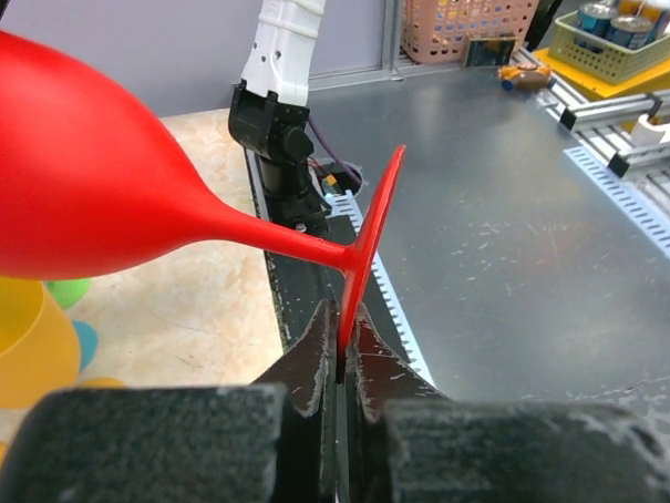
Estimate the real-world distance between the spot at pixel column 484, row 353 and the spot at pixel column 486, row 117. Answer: 44.2 centimetres
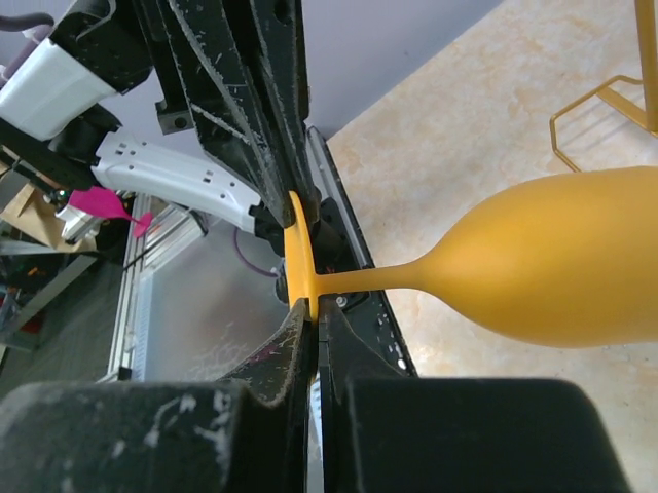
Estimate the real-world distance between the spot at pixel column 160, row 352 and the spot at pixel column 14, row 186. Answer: 38.8 centimetres
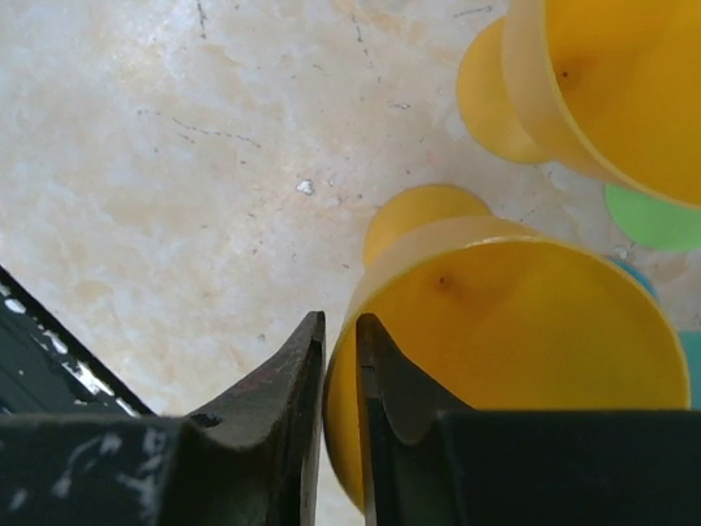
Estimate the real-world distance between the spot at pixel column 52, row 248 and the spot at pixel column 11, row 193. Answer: 3.8 centimetres
